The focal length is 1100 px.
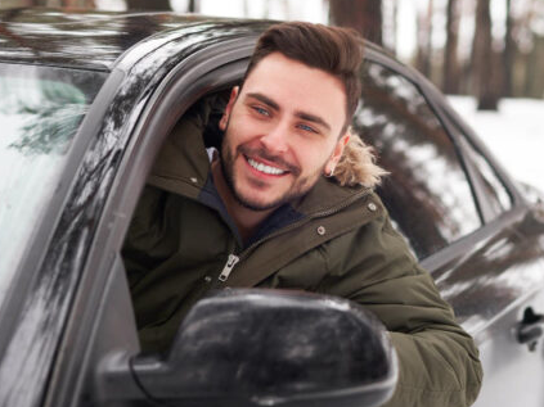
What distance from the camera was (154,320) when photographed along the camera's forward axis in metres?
2.02

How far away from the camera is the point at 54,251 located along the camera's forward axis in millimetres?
1600

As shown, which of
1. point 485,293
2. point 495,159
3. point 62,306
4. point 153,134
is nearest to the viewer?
point 62,306

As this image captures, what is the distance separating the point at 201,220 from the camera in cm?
205

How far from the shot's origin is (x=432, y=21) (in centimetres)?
5284

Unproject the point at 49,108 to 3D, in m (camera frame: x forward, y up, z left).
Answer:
(1.91, 0.16, 0.39)

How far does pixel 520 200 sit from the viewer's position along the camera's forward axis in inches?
140

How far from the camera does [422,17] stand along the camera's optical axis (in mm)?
55343

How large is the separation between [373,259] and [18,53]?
0.77m

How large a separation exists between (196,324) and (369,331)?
23 cm

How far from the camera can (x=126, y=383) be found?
151cm

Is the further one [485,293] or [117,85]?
[485,293]

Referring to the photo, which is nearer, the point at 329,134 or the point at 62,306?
the point at 62,306

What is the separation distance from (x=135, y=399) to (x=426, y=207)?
156cm

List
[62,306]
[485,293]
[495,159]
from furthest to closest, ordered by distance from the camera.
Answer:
[495,159] → [485,293] → [62,306]

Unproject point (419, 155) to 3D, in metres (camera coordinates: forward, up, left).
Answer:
(3.14, 0.14, -0.42)

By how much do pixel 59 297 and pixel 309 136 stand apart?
722mm

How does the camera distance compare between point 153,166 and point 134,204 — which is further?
point 153,166

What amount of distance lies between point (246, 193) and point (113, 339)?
57 cm

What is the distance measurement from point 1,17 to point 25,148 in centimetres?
79

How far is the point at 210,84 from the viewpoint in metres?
2.17

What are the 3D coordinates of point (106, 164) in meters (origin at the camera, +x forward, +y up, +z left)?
(1.73, 0.06, 0.26)

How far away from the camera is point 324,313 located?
4.74 ft
